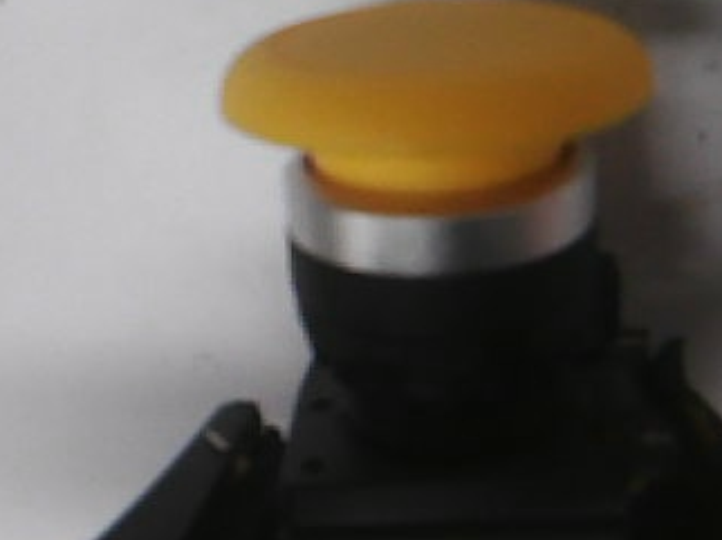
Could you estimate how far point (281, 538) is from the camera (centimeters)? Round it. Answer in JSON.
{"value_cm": 11}
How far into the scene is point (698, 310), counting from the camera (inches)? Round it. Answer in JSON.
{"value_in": 5}
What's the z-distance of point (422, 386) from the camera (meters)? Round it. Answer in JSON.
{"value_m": 0.10}
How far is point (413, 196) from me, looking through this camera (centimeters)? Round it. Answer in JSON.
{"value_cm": 9}
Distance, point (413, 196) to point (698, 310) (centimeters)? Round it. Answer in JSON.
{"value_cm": 5}
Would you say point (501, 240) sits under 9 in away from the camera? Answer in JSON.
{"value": true}
